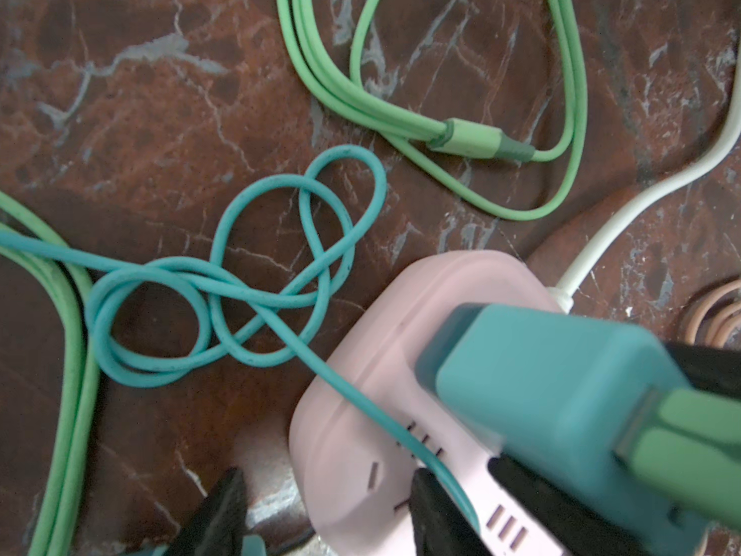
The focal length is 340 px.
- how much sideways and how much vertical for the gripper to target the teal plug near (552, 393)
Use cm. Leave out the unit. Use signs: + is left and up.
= [-3.8, 4.8]
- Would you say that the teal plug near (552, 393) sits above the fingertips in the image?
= yes
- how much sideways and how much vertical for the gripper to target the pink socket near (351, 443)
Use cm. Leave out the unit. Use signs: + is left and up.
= [-0.7, 1.3]
